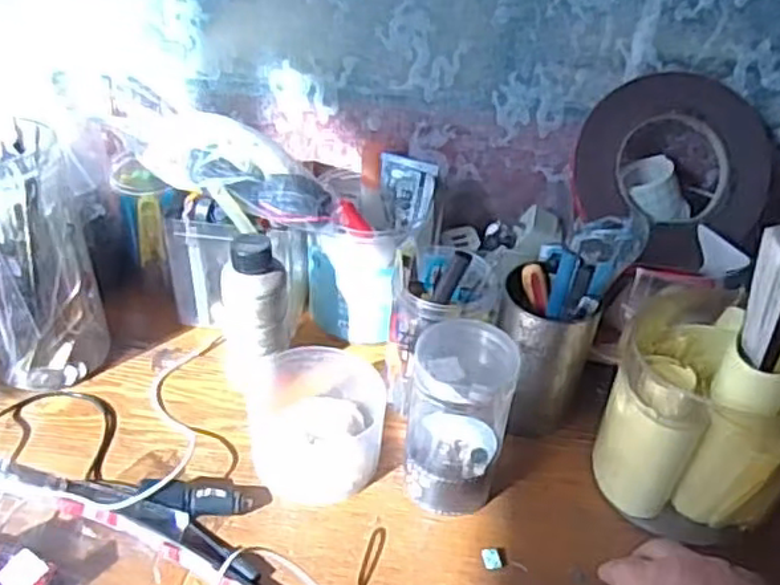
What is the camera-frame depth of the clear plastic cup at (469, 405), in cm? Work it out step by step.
Edges: (475, 320), (430, 512)
Physical size across the view ≈ 13.1 cm
Apparent size = √((475 - 430)² + (512 - 320)²) = 197 px
Focal length ≈ 790 px
Depth = focal length · physical size / apparent size = 790 · 13.1 / 197 = 52.5 cm
